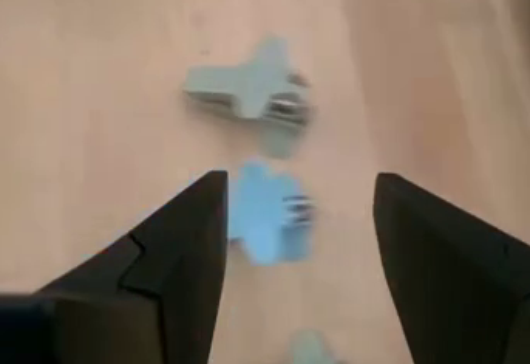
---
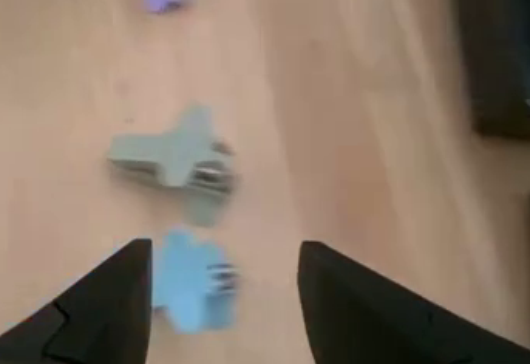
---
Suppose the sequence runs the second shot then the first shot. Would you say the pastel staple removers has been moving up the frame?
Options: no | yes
yes
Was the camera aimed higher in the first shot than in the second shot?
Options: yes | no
no
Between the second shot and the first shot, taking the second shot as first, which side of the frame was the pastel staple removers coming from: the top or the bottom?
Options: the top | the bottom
the bottom
